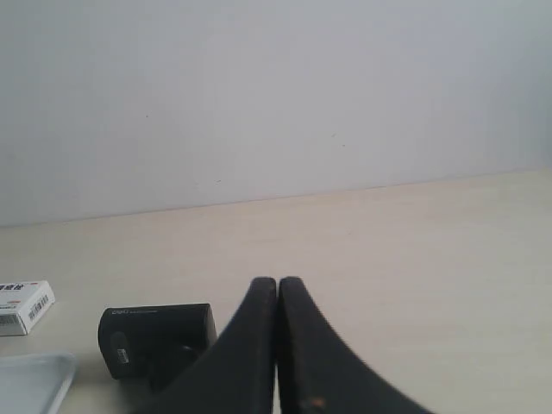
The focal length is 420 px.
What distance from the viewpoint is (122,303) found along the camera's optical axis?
1.584 ft

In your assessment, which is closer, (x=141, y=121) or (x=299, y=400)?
(x=299, y=400)

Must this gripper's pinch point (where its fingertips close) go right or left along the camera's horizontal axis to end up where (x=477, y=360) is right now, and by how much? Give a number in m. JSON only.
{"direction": "right", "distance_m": 0.169}

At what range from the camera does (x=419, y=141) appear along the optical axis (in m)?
0.659

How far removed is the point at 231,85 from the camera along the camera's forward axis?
608 millimetres

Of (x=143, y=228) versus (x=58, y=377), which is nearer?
(x=58, y=377)

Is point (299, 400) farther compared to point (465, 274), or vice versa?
point (465, 274)

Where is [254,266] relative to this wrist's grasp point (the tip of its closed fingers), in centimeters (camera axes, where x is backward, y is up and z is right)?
(-40.1, -6.1, -2.6)

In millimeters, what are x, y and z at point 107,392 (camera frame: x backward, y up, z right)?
(-372, -175, -145)

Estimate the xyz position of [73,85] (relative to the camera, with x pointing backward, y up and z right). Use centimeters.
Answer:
(-59.9, 14.5, -28.1)

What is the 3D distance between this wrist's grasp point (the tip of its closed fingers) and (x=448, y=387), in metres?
0.285

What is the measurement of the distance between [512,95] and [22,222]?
78.5 cm

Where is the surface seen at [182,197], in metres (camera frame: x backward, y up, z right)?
(-0.688, -0.013, -0.150)

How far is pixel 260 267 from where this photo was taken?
51.8 centimetres

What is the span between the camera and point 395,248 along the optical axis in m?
0.525

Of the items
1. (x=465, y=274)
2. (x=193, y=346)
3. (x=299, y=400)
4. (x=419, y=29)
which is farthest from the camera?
(x=419, y=29)

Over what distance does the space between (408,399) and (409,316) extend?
37.8 cm

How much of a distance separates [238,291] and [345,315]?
123 millimetres

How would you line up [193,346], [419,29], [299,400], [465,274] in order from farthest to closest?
[419,29] → [465,274] → [193,346] → [299,400]

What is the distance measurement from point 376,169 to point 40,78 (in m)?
0.508

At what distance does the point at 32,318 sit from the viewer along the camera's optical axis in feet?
1.531

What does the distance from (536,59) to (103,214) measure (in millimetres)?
691

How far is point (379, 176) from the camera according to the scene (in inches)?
26.95

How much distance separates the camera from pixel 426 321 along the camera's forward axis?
408 mm

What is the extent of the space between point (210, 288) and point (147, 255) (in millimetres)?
128

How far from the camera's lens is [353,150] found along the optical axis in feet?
2.169

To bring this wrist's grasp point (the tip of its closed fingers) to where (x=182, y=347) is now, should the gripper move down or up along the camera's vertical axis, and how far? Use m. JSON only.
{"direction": "down", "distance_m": 0.092}
